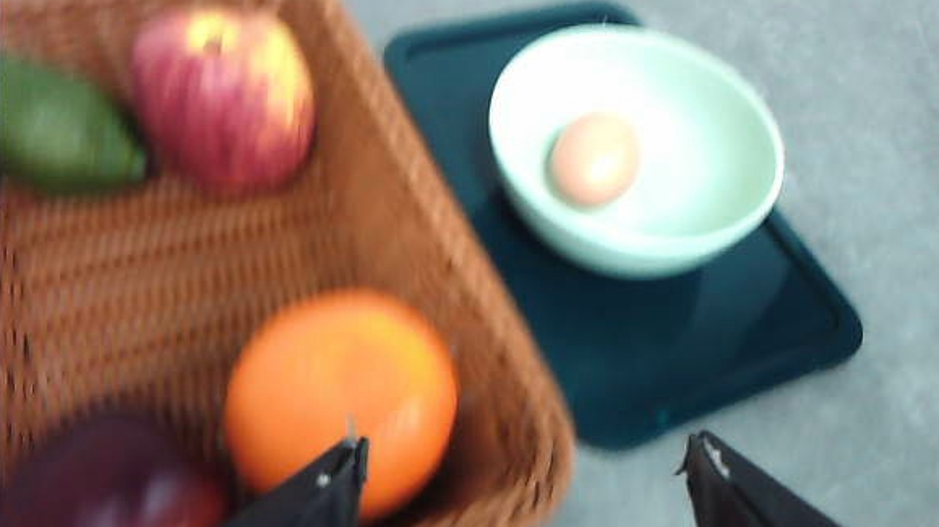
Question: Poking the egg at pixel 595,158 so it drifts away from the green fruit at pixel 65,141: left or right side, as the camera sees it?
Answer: Left

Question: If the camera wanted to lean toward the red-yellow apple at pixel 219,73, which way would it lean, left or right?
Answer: Left

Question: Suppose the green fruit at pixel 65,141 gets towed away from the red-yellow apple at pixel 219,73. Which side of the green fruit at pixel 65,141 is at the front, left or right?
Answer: Left

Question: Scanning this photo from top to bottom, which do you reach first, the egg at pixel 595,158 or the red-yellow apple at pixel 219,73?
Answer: The red-yellow apple

